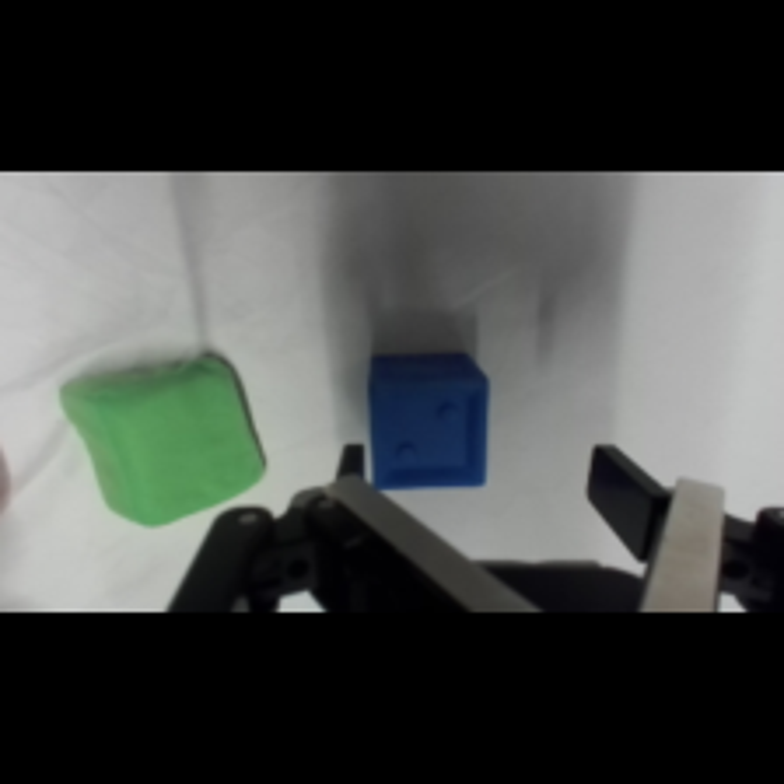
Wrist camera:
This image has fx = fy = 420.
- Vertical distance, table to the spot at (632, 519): 12 centimeters
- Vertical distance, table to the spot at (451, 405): 5 centimeters
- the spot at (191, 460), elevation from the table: 3 centimeters
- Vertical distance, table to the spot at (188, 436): 3 centimeters
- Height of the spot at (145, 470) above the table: 4 centimeters
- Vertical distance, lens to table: 23 centimeters
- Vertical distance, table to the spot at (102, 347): 0 centimeters
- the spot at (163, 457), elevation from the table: 4 centimeters
